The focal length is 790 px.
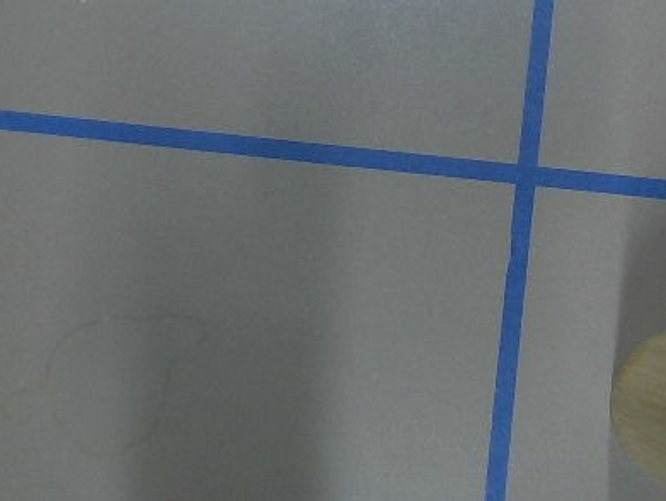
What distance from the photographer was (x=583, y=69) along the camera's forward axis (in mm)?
391

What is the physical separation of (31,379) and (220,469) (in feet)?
0.342

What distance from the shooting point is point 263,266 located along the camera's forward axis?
1.308 feet

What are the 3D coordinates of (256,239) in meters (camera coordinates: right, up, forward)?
(-0.038, 0.006, 0.399)

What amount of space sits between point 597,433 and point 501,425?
0.154 feet

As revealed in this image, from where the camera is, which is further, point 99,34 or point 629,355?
point 99,34

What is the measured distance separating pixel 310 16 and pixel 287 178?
84mm

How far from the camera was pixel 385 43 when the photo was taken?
0.399 metres

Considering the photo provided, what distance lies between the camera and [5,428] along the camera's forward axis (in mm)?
404

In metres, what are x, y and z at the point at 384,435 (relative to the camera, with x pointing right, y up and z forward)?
(0.025, -0.091, 0.390)

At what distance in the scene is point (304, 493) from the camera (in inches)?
15.43

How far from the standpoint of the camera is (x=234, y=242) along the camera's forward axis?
40.0 cm

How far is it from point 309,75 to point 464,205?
10.3cm

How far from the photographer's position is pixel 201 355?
39.9 centimetres

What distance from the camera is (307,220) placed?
0.398 metres

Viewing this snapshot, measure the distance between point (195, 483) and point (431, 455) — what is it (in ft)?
0.384

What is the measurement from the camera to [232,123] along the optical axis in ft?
1.322

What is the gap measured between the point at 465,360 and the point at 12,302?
0.228m

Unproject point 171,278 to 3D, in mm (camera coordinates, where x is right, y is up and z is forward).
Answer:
(-81, -14, 402)
